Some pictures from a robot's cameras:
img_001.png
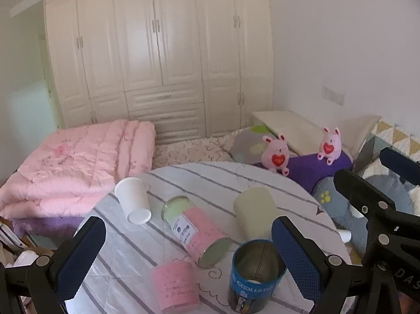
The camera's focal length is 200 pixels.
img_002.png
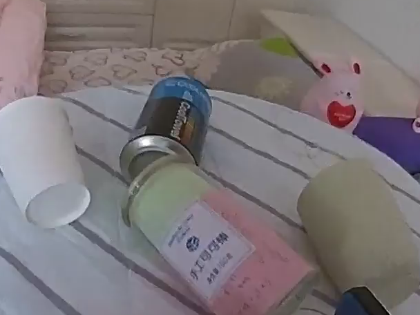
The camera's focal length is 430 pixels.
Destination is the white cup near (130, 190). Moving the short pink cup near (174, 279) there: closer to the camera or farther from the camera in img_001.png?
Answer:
farther
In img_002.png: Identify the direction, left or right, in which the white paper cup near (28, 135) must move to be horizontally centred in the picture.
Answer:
right
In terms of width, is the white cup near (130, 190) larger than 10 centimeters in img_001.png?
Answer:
Nope
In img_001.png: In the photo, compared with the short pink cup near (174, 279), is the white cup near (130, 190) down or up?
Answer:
up
